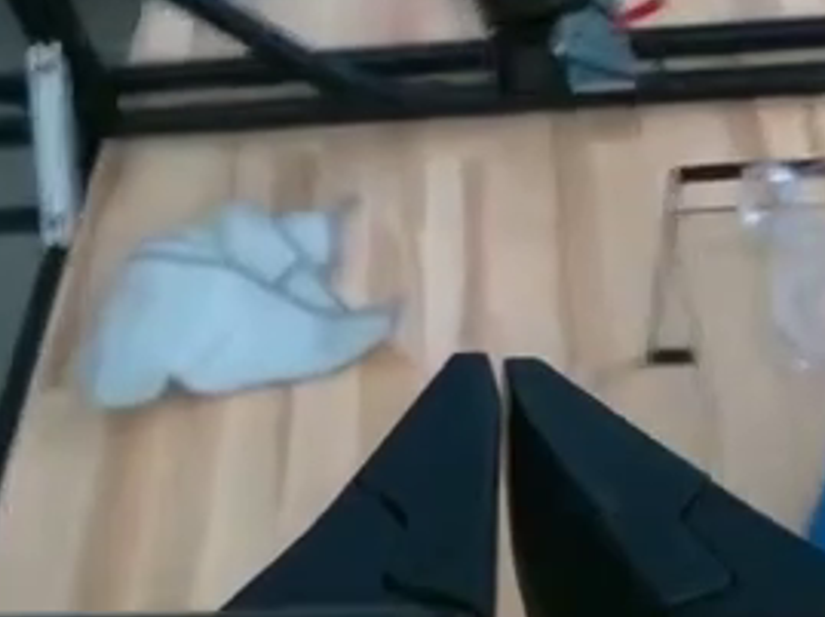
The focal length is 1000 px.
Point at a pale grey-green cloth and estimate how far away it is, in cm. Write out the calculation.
Pixel: (231, 296)
Edges: (219, 208), (246, 388)
Apparent size = √((246 - 219)² + (388 - 208)²) = 182 px
Real size ≈ 13.3 cm
Distance = focal length · real size / apparent size = 1000 · 13.3 / 182 = 73.1 cm
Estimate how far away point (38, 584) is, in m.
0.604
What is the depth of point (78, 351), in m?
0.709
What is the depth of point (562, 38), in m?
0.813
